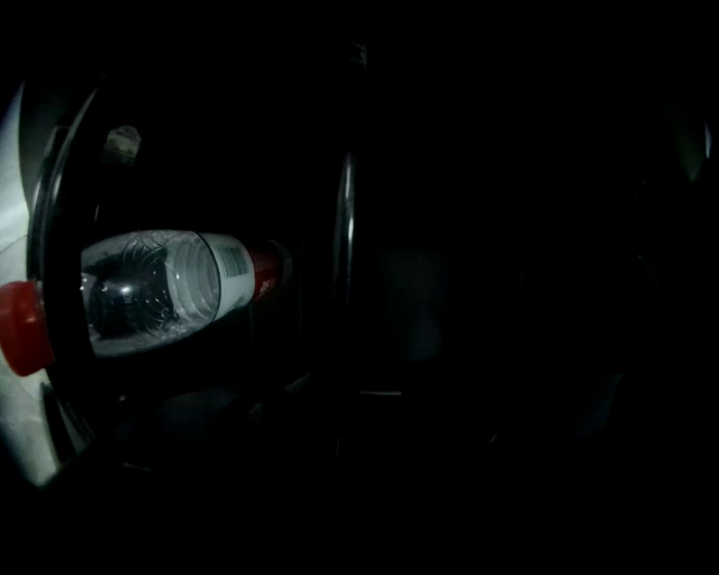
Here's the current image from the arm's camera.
The surface at column 219, row 297 lies at a distance from the surface at column 245, row 266 of about 3.5 cm.
Comparing how far the surface at column 245, row 266 and the surface at column 262, row 258 are from the camera, the farther is the surface at column 262, row 258.
From the lens, the surface at column 219, row 297 is about 8.8 cm away.
